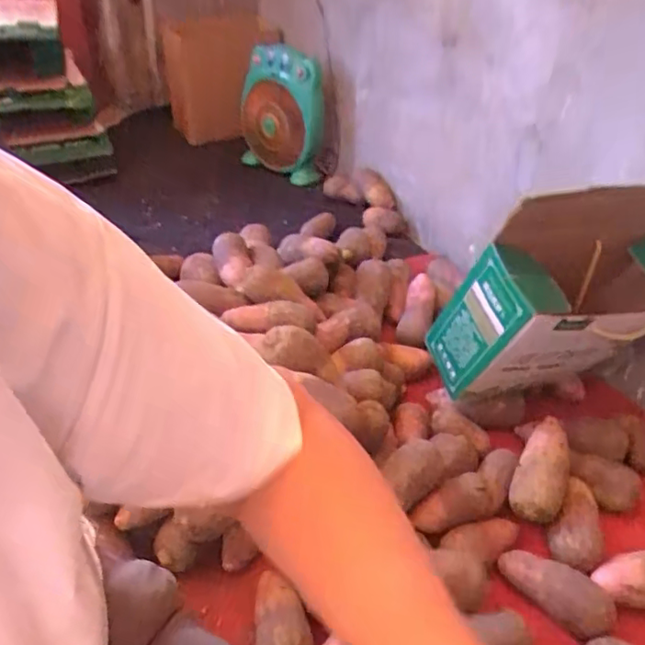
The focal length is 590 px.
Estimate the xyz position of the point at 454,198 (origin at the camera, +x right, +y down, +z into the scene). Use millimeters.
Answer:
(296, -280, 1336)

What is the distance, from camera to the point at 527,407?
3.331 ft

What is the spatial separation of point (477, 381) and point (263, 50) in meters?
0.910

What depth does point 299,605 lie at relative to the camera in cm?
73.9

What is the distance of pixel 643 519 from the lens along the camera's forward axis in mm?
920

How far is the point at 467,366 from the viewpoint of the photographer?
93.5 centimetres

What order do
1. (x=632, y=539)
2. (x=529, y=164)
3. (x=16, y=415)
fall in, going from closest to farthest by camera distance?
(x=16, y=415), (x=632, y=539), (x=529, y=164)

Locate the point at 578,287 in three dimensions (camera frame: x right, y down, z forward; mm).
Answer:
(422, -58, 981)

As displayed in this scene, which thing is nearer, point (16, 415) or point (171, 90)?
point (16, 415)

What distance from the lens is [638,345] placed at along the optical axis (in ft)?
3.355

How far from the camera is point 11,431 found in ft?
0.648

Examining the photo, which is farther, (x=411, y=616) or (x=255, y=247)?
(x=255, y=247)

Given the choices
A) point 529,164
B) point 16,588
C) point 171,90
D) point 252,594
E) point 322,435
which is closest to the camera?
point 16,588

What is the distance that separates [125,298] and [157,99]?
1624mm

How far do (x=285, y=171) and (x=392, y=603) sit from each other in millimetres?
1418

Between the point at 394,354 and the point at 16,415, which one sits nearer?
the point at 16,415

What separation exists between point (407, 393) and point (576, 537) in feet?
1.216

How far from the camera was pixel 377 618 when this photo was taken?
0.812ft

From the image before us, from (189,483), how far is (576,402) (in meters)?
0.926

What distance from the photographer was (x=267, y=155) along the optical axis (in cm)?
156.1

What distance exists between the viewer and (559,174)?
120.3 centimetres

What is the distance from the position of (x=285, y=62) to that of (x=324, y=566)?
1.283 metres

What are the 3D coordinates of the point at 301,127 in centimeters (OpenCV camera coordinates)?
(-4.9, -46.7, 142.3)
